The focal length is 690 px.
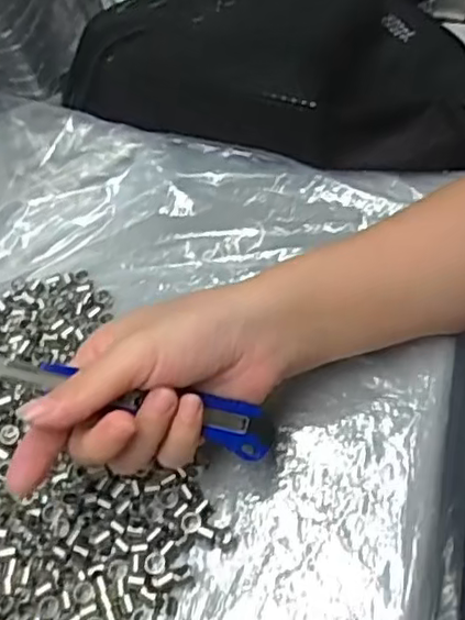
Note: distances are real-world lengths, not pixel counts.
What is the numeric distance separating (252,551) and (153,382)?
0.107 m

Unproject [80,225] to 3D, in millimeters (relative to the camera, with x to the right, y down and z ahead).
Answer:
(-99, -55, 463)

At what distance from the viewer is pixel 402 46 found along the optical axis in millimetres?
479

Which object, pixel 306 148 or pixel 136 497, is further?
pixel 306 148

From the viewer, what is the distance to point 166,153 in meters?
0.481

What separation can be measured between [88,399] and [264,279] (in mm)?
99

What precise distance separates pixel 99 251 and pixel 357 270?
0.187 m

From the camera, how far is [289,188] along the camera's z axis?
453 millimetres

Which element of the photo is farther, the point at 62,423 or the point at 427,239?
the point at 427,239

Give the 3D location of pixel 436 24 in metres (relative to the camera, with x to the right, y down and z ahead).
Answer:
(0.148, -0.205, 0.508)

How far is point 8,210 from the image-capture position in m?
0.462

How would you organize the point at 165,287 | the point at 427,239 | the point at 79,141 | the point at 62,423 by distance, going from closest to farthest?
the point at 62,423 < the point at 427,239 < the point at 165,287 < the point at 79,141

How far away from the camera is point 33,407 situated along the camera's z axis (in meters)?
0.287

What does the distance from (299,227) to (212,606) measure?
228 millimetres

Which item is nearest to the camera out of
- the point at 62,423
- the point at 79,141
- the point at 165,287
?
the point at 62,423

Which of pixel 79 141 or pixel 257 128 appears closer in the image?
pixel 257 128

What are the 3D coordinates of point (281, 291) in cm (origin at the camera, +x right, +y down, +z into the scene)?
(2.3, -0.8, 32.7)

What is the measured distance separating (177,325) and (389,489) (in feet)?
0.463

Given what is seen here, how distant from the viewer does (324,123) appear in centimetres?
43.7

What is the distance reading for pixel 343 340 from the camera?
1.151 ft

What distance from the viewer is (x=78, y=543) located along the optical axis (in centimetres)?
35.2

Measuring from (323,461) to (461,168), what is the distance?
0.714ft

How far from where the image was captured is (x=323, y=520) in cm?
34.6
